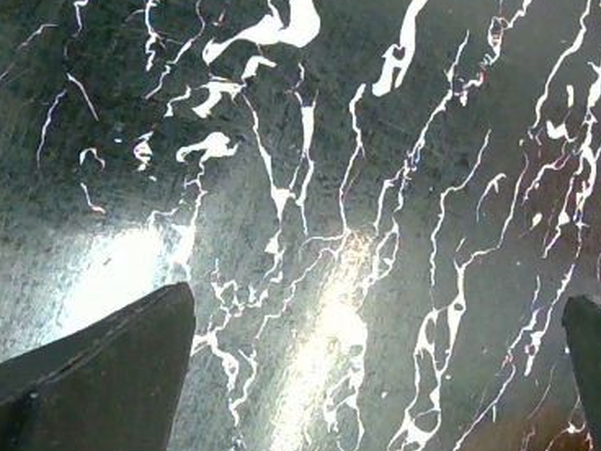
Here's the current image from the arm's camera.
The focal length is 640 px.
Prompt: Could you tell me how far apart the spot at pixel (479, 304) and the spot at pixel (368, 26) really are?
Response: 15.2 cm

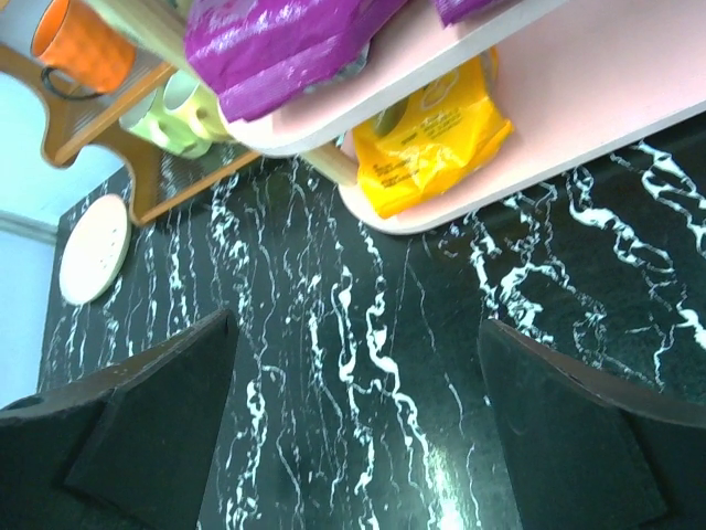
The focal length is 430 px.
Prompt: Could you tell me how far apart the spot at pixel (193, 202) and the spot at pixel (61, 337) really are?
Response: 38.5 cm

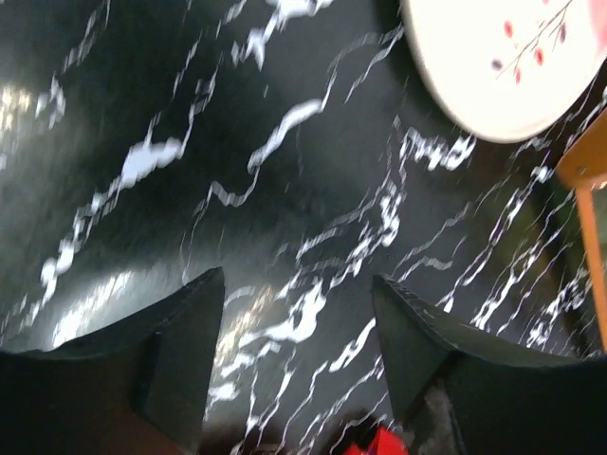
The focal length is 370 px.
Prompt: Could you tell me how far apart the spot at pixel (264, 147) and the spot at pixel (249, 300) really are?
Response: 8.2 cm

